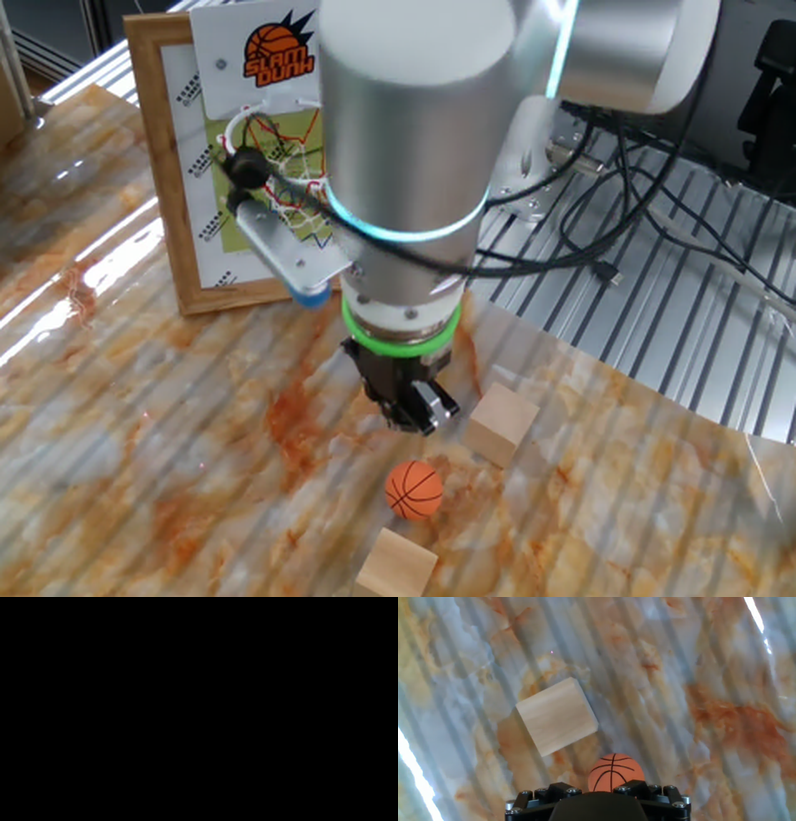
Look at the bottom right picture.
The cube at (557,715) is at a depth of 27 cm.
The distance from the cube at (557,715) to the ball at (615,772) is 8 cm.
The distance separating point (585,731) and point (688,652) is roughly 15 cm.
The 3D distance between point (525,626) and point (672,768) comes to 24 cm.
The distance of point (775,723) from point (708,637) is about 13 cm.
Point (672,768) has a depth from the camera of 33 cm.
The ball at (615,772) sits 28 cm from the camera.
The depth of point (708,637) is 32 cm.
